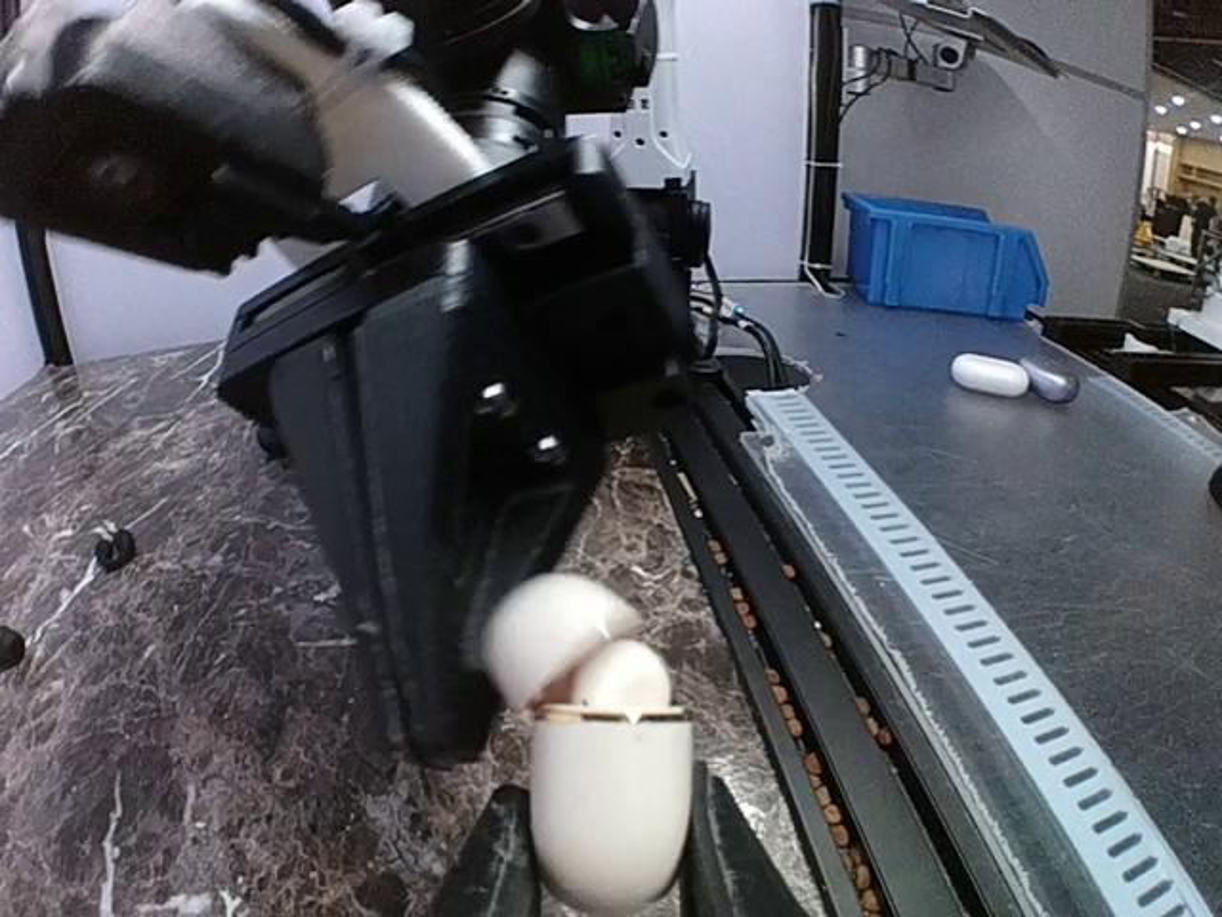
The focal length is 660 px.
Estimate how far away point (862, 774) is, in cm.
19.4
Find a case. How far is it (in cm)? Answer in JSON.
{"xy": [608, 803], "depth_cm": 7.0}
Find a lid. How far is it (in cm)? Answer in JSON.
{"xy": [554, 635], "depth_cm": 8.7}
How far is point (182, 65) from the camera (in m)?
0.058
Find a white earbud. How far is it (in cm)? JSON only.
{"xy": [631, 679], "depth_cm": 8.1}
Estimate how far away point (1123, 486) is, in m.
0.337
